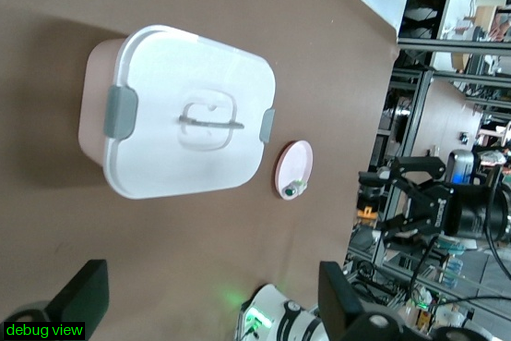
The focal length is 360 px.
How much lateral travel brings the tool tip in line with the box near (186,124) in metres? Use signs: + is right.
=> -0.062
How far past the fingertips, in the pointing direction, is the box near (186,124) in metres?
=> 0.373
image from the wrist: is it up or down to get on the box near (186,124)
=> up
